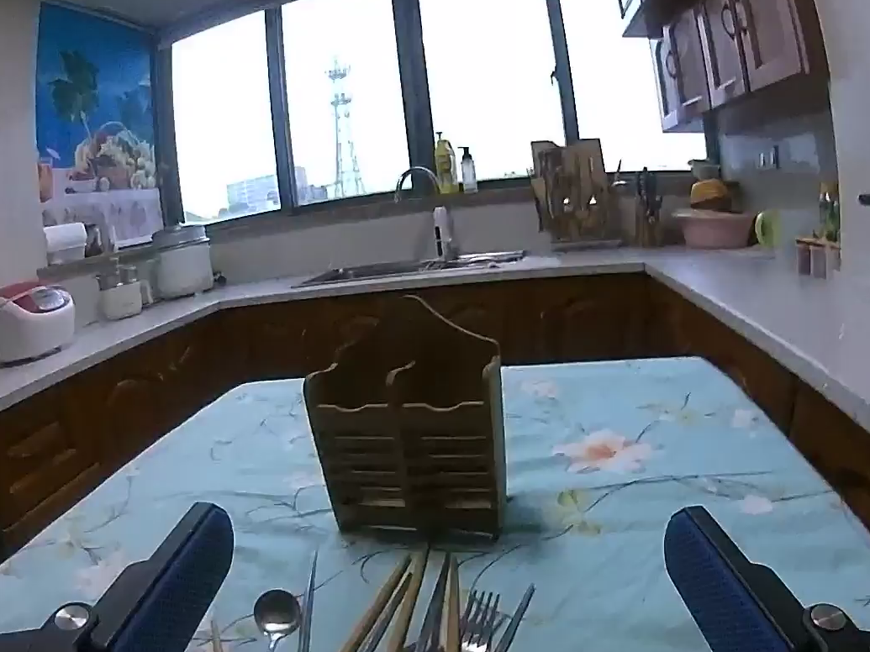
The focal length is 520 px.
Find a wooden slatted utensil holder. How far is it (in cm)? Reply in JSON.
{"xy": [404, 408], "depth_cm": 36.6}
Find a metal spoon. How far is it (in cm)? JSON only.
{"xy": [274, 609], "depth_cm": 30.9}
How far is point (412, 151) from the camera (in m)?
1.982
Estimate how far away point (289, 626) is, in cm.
29.5
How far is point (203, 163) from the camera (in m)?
2.111
